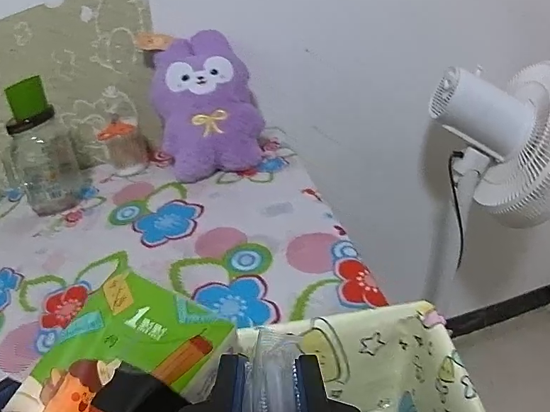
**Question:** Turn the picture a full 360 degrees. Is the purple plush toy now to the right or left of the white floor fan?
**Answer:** left

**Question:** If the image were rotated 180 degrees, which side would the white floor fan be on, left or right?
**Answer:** left

